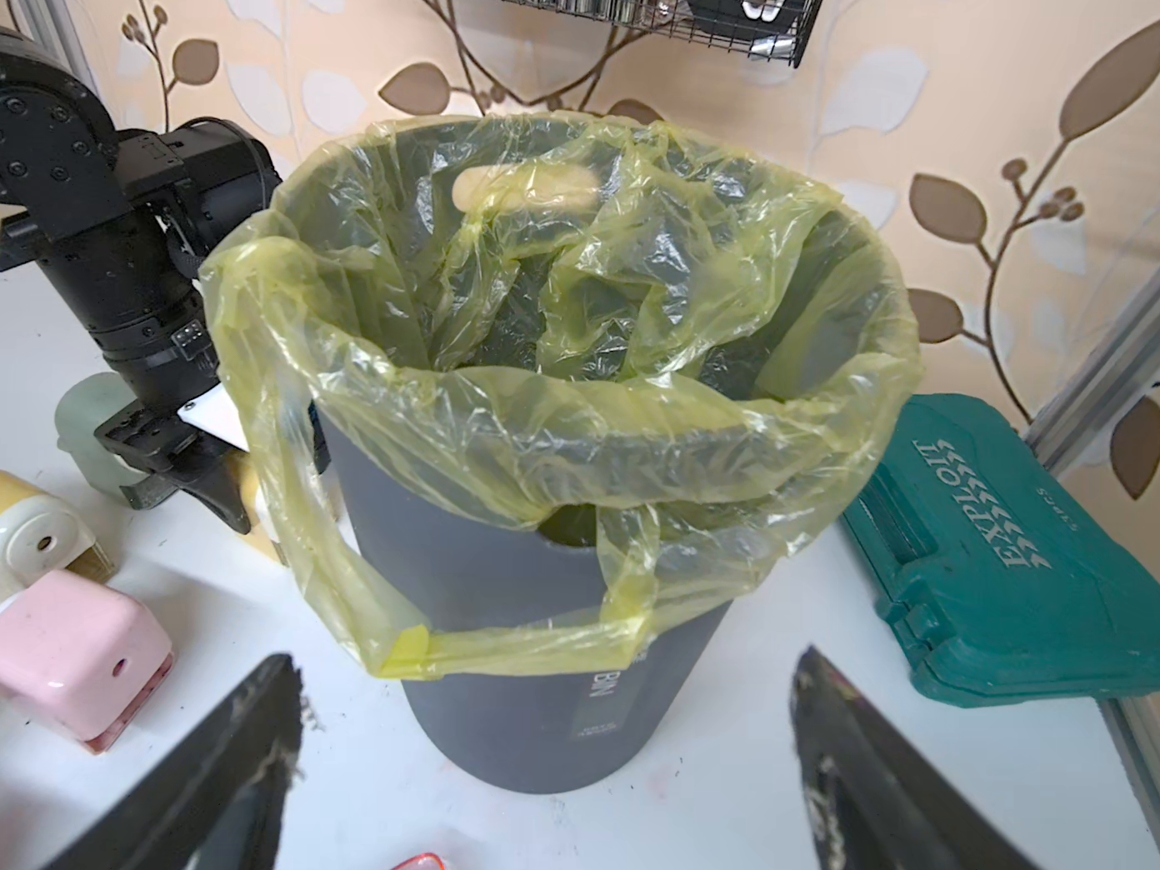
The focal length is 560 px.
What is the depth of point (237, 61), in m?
0.621
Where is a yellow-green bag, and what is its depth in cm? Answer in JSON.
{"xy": [557, 403], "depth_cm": 12.8}
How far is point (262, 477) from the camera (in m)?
0.194
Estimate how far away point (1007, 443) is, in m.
0.465
